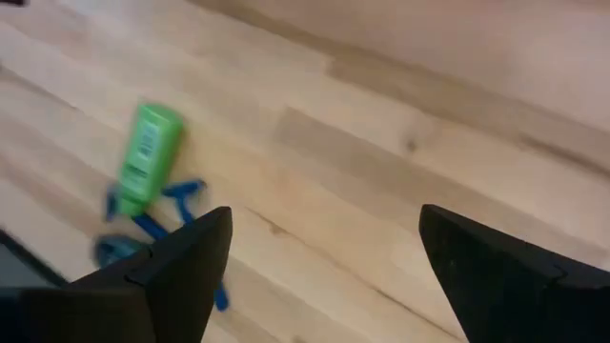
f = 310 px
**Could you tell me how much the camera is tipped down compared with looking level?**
around 69°

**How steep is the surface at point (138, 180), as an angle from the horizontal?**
around 15°

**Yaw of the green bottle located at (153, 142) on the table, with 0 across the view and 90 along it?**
around 67°

